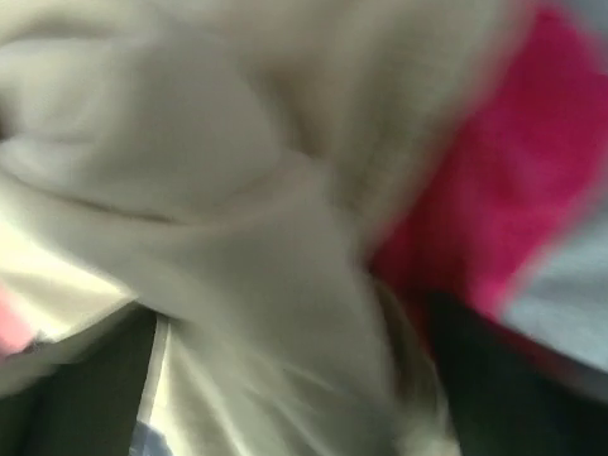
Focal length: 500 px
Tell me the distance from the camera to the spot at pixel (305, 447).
Around 10.9 centimetres
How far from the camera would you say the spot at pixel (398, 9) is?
Around 10.2 centimetres
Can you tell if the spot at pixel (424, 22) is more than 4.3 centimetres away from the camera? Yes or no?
Yes
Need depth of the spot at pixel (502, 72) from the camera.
Around 10.9 centimetres
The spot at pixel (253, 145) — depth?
Around 10.2 centimetres
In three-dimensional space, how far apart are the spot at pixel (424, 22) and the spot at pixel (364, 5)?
Around 1.3 centimetres
